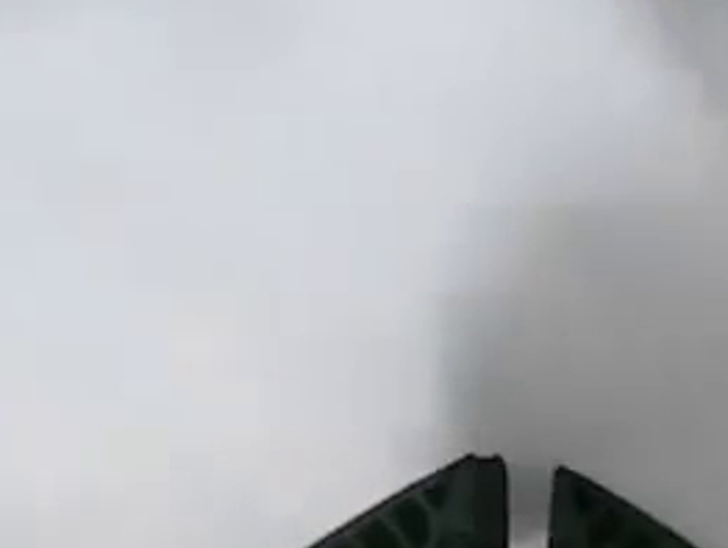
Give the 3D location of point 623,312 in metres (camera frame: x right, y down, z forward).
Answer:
(0.029, 0.004, 0.139)

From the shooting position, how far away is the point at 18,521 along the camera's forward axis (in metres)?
0.160

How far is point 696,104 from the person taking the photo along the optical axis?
13.0 centimetres

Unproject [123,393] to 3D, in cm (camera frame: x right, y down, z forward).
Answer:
(-2.7, 1.4, 15.2)

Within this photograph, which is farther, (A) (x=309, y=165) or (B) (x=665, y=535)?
(A) (x=309, y=165)

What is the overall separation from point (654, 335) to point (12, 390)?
0.243ft

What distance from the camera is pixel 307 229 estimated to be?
142mm

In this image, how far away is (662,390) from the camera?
0.139 m

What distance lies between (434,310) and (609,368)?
0.83 inches

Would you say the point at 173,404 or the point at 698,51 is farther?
the point at 173,404

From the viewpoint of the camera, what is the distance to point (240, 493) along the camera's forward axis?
0.504ft

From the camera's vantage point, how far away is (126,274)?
0.482 ft

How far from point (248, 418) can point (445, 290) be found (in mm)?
28

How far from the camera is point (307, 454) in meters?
0.151

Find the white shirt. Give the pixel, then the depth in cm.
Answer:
(240, 126), 13.9 cm

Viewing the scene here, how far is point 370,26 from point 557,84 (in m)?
0.020

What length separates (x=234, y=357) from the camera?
14.8 cm

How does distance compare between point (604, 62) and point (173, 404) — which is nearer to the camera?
point (604, 62)
